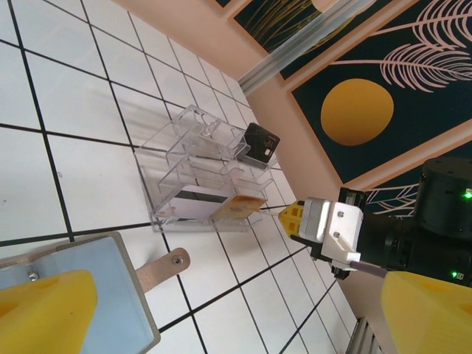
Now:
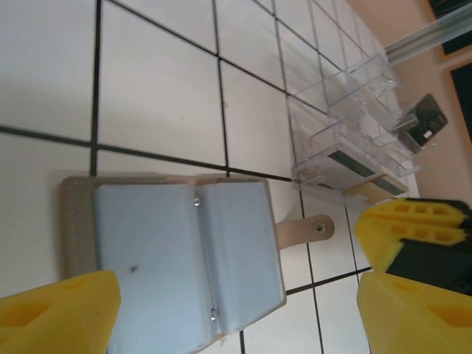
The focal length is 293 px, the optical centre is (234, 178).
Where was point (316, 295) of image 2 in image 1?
[196, 321]
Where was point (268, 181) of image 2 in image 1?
[119, 232]
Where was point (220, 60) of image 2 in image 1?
[46, 134]
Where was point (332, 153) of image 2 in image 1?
[178, 194]
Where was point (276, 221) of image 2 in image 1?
[137, 267]
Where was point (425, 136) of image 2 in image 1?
[266, 153]
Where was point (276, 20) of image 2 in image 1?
[111, 82]
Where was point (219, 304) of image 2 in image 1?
out of view
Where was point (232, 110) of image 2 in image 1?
[69, 178]
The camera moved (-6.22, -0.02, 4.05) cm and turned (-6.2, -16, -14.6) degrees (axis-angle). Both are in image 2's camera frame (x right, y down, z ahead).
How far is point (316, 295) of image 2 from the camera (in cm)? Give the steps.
In image 1: (196, 321)
Lens distortion: small
Corrected for the turn = (196, 321) rotated by (6.2, 16, 14.6) degrees = (248, 279)
Parallax in x = 248 - 316 = -68 px
Pixels from centre = 248 - 234 = 14 px
Depth = (focal length * move right - pixels from centre * move ahead) / parallax = (293 * (-6.22) - 14 * 4.05) / (-68) = (-1822.46 - 56.7) / (-68) = -1879.16 / (-68) = 27.6 cm
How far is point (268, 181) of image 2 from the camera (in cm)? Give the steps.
In image 1: (119, 232)
Lens distortion: small
Corrected for the turn = (119, 232) rotated by (6.2, 16, 14.6) degrees = (201, 179)
Parallax in x = 201 - 268 = -67 px
Pixels from centre = 201 - 234 = -33 px
Depth = (focal length * move right - pixels from centre * move ahead) / parallax = (293 * (-6.22) - (-33) * 4.05) / (-67) = (-1822.46 - (-133.65)) / (-67) = -1688.81 / (-67) = 25.2 cm
